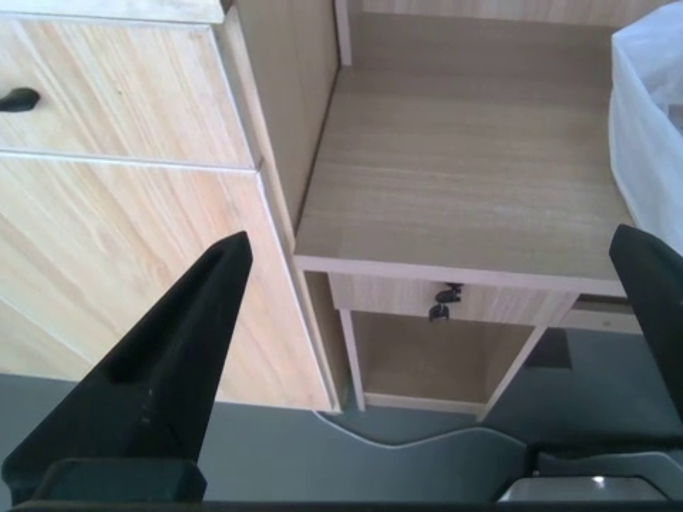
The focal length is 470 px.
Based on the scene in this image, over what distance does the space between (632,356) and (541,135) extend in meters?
0.820

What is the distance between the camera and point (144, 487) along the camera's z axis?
6.6 centimetres

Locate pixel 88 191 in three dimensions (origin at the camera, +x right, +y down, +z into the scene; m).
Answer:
(-0.239, -0.061, 0.469)

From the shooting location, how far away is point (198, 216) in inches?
18.64

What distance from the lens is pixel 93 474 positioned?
67 mm

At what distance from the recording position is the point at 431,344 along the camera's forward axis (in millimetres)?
1024

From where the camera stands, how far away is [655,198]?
431 mm

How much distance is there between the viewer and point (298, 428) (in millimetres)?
1076

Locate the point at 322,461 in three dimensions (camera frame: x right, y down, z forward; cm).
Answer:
(-4.1, 45.4, 103.2)

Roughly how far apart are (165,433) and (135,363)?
0.048 ft

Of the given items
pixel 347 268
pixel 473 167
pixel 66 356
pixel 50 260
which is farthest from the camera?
pixel 66 356

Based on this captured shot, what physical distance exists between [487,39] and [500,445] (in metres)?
0.828

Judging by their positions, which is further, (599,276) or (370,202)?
(370,202)

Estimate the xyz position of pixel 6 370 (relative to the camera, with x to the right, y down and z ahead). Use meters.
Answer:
(-0.804, 0.277, 1.196)

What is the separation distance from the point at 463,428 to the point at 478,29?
0.817 m

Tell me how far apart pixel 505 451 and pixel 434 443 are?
0.159 meters

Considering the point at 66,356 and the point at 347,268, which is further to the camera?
the point at 66,356

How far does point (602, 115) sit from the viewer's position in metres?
0.587

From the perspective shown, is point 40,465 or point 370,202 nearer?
point 40,465

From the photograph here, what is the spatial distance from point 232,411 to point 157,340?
109.1 centimetres

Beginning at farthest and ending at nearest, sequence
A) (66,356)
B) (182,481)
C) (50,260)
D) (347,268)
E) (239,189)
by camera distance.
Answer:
(66,356) > (50,260) > (347,268) > (239,189) > (182,481)

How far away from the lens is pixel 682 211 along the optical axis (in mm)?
397

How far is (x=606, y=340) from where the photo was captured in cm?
113.7
